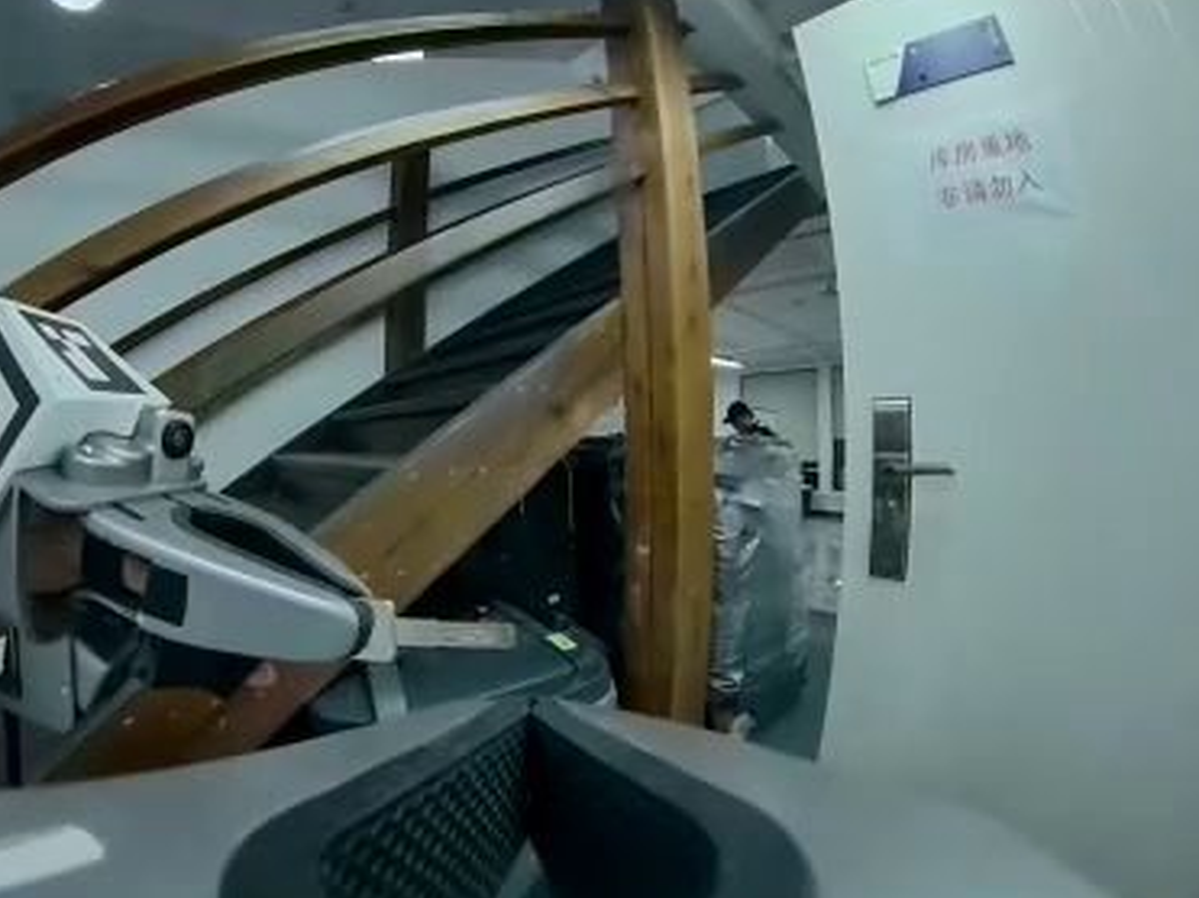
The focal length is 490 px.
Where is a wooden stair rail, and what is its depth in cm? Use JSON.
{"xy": [667, 356], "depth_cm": 105.7}
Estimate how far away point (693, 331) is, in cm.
107.9
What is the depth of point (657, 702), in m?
1.087
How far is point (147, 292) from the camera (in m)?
1.380
